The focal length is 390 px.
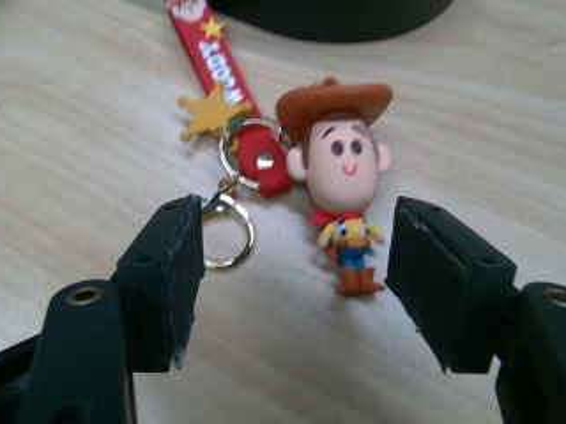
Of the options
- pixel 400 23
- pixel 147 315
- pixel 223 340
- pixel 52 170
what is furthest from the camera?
pixel 400 23

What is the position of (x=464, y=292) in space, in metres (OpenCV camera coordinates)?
(0.034, 0.015, 0.073)

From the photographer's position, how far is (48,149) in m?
0.146

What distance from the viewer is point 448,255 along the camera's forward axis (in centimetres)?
7.9

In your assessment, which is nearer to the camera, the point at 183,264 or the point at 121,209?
the point at 183,264

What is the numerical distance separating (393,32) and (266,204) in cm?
10.6

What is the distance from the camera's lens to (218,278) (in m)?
0.128

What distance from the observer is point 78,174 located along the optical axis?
0.466ft

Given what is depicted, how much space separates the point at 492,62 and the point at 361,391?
15.6cm

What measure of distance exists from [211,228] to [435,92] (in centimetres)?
11.3

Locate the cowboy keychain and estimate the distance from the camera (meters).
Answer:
(340, 181), 0.123 meters

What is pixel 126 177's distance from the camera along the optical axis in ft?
0.467

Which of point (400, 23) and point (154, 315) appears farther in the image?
point (400, 23)

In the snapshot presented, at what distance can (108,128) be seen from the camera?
152mm

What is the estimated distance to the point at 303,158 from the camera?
0.131 meters

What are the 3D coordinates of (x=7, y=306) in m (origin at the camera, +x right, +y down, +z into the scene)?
(-0.089, 0.031, 0.119)

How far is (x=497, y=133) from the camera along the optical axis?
16.1cm
